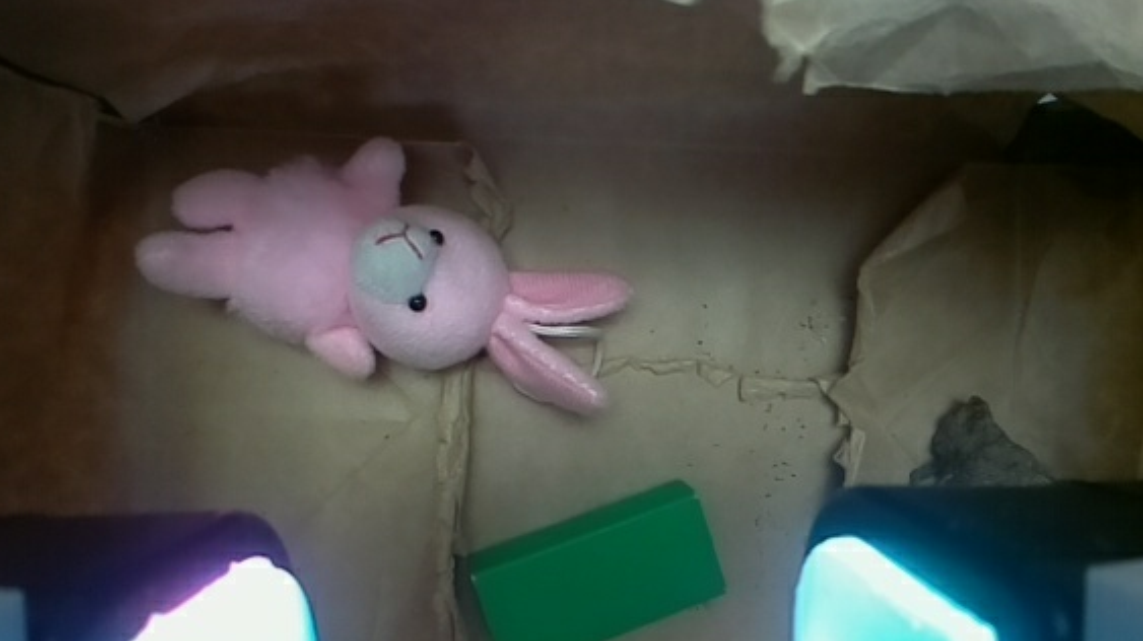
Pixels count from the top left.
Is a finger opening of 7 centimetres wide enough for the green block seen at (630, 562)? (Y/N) Y
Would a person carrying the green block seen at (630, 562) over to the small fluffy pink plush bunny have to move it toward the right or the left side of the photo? left
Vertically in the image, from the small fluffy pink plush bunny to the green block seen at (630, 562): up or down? down
